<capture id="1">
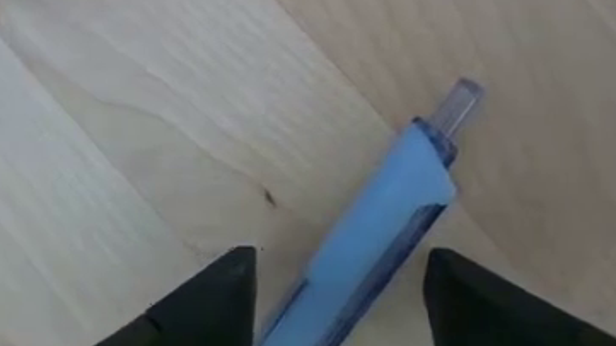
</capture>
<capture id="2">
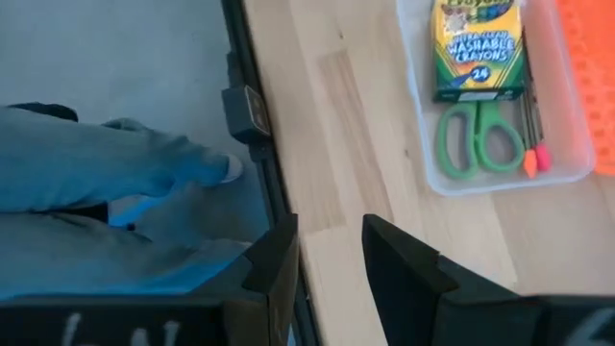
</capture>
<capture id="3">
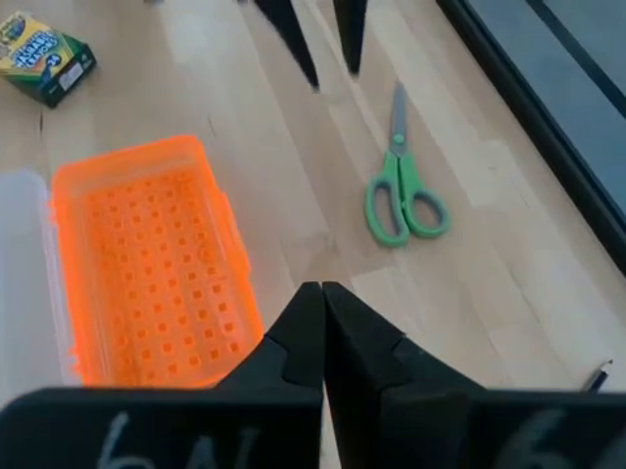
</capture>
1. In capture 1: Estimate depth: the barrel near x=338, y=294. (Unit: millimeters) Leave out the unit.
105
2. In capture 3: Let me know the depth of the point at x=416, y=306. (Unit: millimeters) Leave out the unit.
373
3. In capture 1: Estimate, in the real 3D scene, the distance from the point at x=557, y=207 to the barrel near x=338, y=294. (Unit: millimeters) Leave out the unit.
43
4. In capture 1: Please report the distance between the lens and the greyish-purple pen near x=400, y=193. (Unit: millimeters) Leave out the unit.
99
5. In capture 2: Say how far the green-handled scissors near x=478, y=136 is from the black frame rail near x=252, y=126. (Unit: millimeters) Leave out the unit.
213
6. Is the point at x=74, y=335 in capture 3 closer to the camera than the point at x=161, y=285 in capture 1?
no
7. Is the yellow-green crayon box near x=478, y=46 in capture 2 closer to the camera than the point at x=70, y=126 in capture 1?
no
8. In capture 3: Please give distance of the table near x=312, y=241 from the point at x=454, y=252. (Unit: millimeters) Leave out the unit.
131
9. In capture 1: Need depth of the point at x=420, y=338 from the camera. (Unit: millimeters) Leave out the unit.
108
